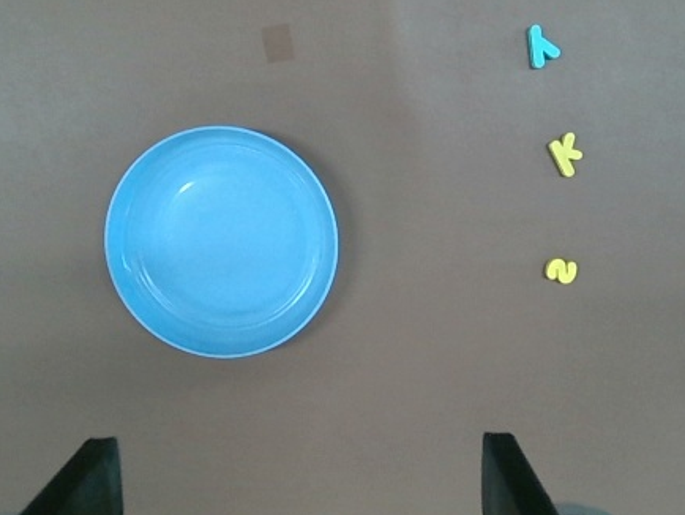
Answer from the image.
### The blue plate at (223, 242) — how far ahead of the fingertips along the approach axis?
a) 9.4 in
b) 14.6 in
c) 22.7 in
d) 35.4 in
b) 14.6 in

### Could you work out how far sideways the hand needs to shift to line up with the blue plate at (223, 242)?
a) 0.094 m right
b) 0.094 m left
b) 0.094 m left

